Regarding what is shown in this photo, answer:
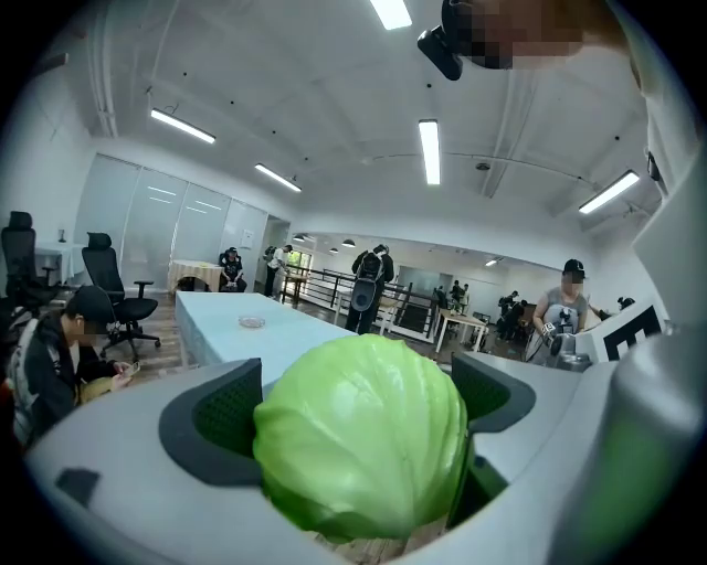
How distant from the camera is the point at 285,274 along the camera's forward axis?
410.3cm

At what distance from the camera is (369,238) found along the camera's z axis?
13.447ft

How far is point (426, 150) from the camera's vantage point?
1.577 m

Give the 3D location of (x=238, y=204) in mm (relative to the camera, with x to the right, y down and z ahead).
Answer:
(-2767, -1763, 3270)

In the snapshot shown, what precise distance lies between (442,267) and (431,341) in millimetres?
2459

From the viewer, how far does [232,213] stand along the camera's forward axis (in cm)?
320.9

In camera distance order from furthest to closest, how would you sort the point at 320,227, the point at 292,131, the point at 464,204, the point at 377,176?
the point at 320,227
the point at 377,176
the point at 464,204
the point at 292,131

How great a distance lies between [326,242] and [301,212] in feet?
4.598

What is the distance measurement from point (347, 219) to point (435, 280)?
10.225 feet

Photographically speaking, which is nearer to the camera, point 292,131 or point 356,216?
point 292,131

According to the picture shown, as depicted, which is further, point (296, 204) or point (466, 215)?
point (296, 204)

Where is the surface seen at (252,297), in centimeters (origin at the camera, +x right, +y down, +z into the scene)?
(-93.6, 16.5, 137.2)

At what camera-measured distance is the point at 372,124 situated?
215.5 centimetres

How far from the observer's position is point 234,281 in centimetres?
303.6

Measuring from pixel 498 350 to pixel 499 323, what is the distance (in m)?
1.461

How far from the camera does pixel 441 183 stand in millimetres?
3134

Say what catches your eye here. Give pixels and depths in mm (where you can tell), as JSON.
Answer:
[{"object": "cabbage", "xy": [362, 435]}, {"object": "dish", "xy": [252, 322], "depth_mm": 864}]

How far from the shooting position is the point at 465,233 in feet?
9.735
